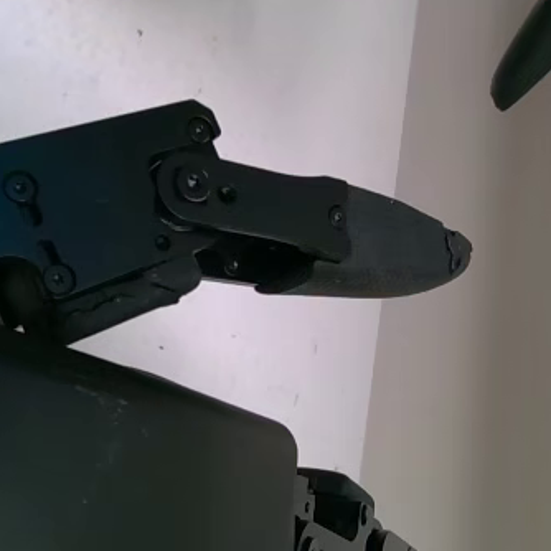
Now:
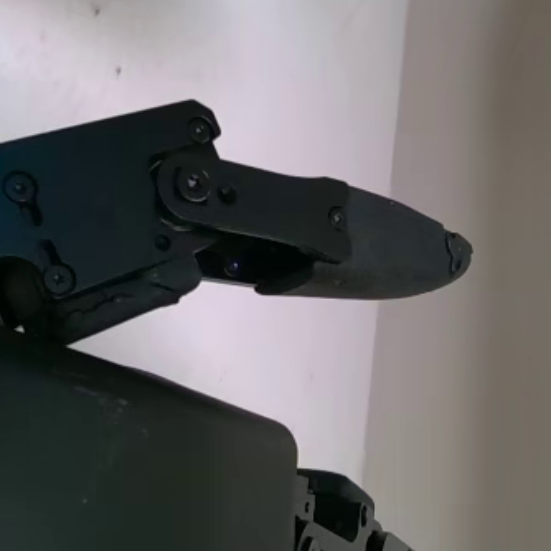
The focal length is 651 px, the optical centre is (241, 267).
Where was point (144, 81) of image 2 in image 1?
[164, 45]
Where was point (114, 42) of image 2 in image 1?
[136, 5]
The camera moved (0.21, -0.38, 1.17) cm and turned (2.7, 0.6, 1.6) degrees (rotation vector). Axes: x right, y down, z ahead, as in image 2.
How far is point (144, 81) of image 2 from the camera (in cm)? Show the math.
Same point in image 1: (164, 45)
Lens distortion: small
With the camera's turn undone = (164, 45) rotated by (-2.7, -0.6, -1.6) degrees = (153, 81)
Shift in x = 153 - 144 = 9 px, too small to triangulate
Estimated depth ~ 28.4 cm
